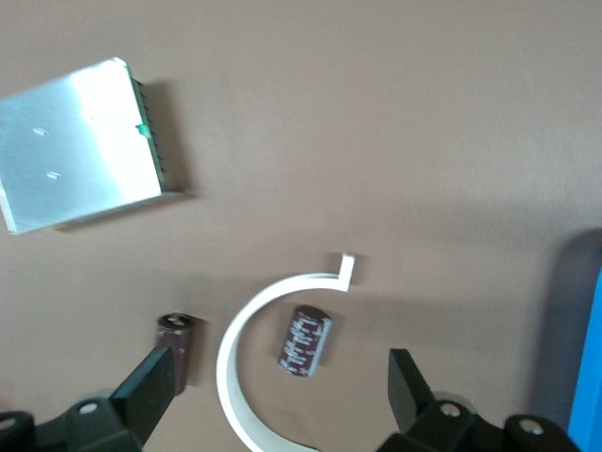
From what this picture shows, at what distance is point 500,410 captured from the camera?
0.29 metres

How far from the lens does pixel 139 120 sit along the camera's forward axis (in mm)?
257

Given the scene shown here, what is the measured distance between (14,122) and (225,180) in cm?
15.9

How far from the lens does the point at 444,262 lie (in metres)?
0.28

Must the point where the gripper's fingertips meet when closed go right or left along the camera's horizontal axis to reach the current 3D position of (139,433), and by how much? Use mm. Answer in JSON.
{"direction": "left", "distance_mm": 45}

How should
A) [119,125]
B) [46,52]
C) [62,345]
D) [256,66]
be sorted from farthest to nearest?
1. [62,345]
2. [46,52]
3. [256,66]
4. [119,125]

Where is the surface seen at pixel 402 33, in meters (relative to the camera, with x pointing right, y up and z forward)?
(0.071, 0.143, 0.264)

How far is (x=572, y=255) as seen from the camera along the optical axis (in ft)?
0.88

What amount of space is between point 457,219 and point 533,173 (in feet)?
0.20

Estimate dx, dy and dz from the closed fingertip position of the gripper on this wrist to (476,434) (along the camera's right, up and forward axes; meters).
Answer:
(0.058, 0.006, -0.065)

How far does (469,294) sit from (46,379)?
0.38 metres

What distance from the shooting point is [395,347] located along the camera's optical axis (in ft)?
0.96

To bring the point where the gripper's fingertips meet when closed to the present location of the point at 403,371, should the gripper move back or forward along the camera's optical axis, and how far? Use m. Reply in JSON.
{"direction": "back", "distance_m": 0.035}

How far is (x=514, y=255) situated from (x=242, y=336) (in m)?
0.23

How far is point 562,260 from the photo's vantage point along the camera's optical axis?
0.879 feet

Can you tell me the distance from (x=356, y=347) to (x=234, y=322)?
100mm

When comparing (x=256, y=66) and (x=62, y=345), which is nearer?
(x=256, y=66)

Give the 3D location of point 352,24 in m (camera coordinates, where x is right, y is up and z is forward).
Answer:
(0.036, 0.151, 0.268)

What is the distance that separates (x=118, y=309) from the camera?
0.32 m

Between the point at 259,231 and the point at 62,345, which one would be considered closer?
the point at 259,231

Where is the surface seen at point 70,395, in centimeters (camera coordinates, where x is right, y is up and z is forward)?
(-21.8, -15.4, 33.6)

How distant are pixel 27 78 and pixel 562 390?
500mm

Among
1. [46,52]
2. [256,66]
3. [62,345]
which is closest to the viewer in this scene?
[256,66]

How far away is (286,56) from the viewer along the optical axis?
0.28 m

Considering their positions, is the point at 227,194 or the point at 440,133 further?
the point at 227,194

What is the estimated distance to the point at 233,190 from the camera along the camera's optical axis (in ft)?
0.96

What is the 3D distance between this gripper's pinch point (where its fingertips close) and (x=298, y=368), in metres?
0.12
